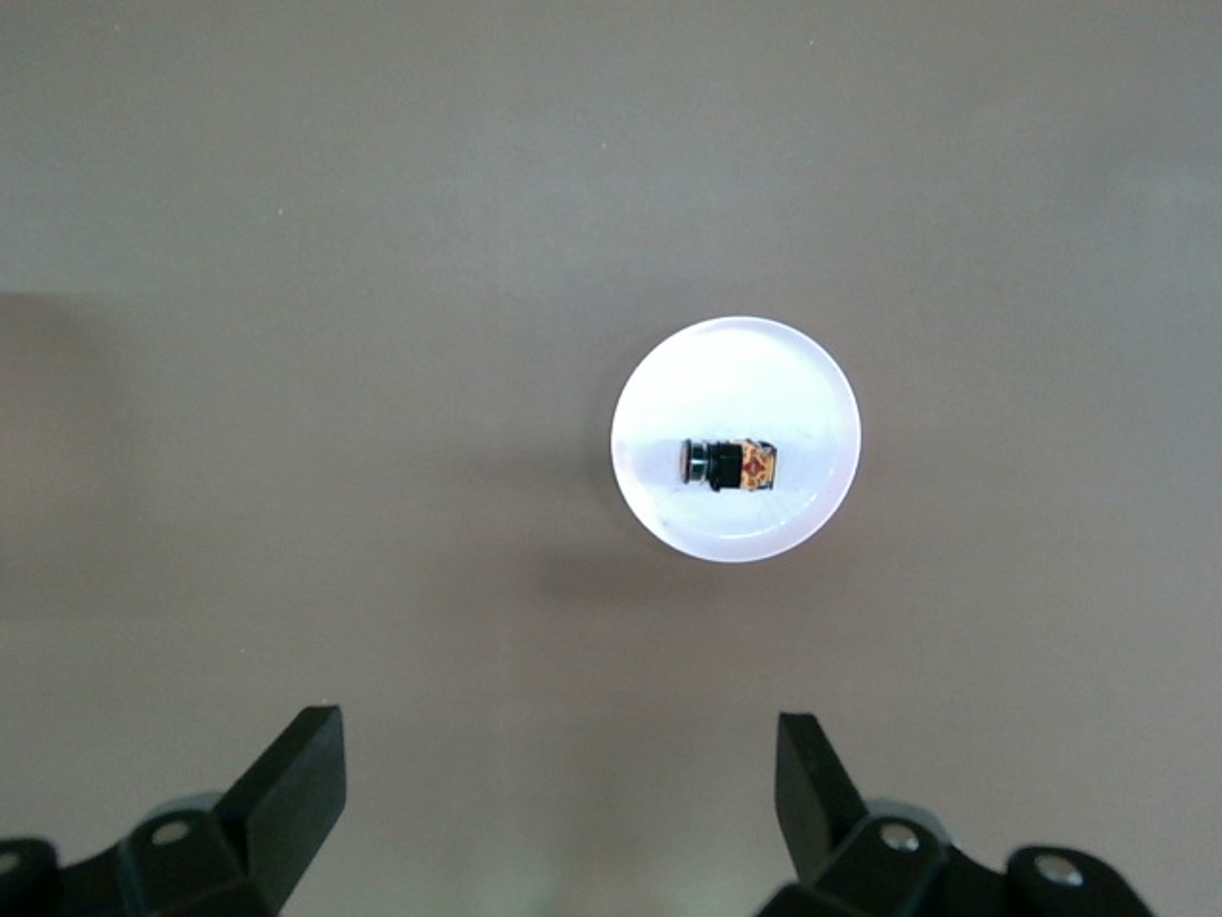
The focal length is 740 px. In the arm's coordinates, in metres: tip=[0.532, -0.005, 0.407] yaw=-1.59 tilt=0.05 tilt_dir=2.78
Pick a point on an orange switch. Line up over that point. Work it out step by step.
Orange switch: pixel (730, 463)
Going straight down, the gripper lands at: (606, 449)
Offset right in the image ~ 0.091 m
Offset up in the image ~ -0.006 m
Image right, in the arm's axes = (cos(yaw), sin(yaw)) = (cos(-1.59), sin(-1.59)) = (-0.019, -1.000)
Image up, in the arm's axes = (-sin(yaw), cos(yaw)) = (1.000, -0.019)
Move = offset right * image right + offset up * image up = 0.091 * (-0.019, -1.000) + (-0.006) * (1.000, -0.019) = (-0.008, -0.091) m
Target = tip + move = (0.532, -0.005) + (-0.008, -0.091) = (0.524, -0.096) m
Length of the move = sqrt((-0.008)**2 + (-0.091)**2) = 0.091 m
Lined up already (within 0.02 m)? 0.091 >= 0.02, so no
